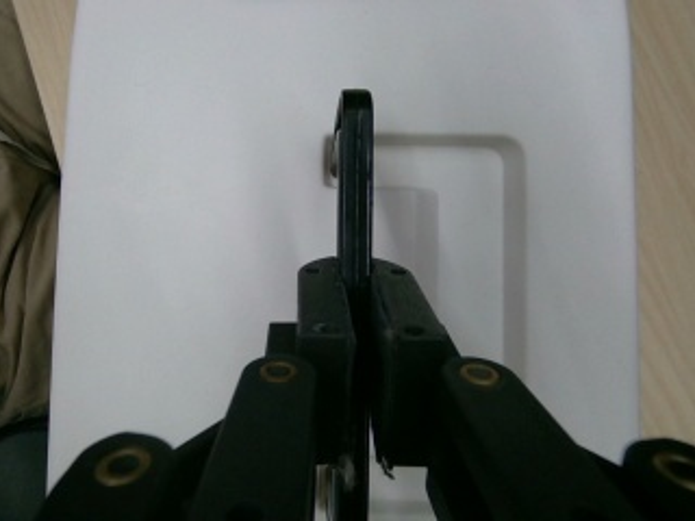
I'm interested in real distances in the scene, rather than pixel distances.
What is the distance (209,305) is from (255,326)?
0.015 m

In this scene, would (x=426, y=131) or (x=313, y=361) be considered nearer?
(x=313, y=361)

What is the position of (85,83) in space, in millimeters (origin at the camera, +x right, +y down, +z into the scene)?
(-79, -54, 136)

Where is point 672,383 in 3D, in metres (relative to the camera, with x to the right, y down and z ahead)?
(0.221, 0.084, 0.344)

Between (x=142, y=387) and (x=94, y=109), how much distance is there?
0.086 metres

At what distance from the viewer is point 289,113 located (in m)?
0.136

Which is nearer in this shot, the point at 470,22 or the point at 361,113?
the point at 361,113

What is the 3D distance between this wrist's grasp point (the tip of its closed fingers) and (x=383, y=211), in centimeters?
3.4

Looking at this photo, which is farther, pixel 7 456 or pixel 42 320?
pixel 42 320

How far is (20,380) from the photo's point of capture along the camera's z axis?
1.243ft

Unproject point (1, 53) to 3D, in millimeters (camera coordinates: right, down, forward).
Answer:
(-306, -184, 387)

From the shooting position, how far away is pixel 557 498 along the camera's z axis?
51mm

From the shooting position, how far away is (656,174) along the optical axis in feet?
1.168

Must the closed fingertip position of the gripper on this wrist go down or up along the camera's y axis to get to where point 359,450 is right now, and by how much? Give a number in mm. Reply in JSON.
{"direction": "down", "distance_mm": 25}

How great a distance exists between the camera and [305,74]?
135mm

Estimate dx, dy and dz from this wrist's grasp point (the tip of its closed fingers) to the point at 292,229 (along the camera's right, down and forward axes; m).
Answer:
(-0.015, -0.018, 0.026)

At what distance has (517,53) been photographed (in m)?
0.129

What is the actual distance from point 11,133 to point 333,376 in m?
0.472

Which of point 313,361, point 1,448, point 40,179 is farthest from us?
point 40,179

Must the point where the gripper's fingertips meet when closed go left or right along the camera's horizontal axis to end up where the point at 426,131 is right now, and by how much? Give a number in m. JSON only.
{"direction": "right", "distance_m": 0.024}

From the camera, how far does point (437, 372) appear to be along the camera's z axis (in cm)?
7.6

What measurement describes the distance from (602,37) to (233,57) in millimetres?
99

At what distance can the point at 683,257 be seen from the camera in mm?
352

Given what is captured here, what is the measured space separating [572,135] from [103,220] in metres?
0.135

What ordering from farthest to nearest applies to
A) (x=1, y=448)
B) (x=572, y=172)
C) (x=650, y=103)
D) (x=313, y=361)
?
(x=650, y=103) > (x=1, y=448) > (x=572, y=172) > (x=313, y=361)

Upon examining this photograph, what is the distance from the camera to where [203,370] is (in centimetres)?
14.1

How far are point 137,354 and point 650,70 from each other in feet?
1.305
